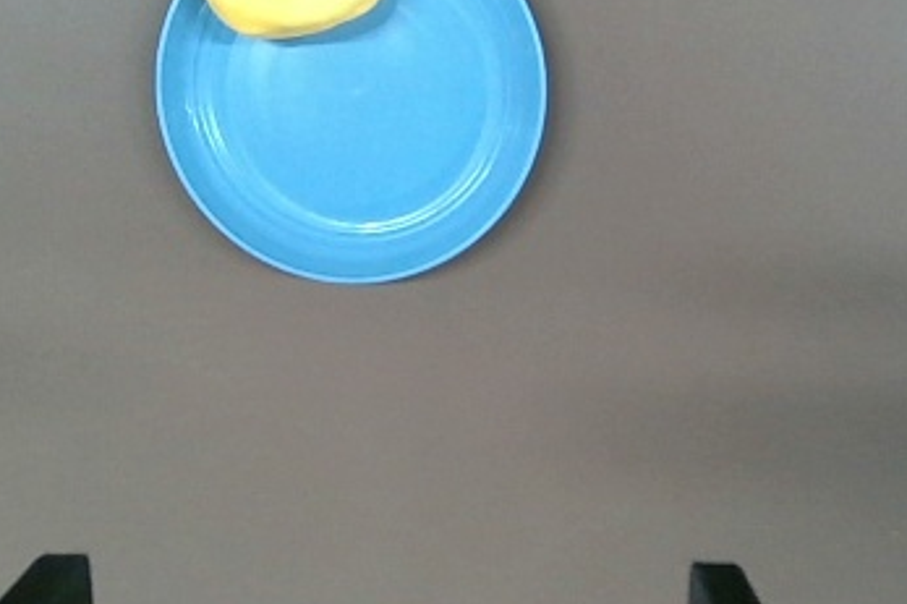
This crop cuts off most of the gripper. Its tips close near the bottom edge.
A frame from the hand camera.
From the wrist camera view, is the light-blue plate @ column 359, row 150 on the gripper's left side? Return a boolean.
true

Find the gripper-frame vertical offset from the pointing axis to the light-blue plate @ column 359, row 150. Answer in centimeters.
4.9 up

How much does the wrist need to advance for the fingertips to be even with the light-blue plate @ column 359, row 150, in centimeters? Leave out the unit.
38.0

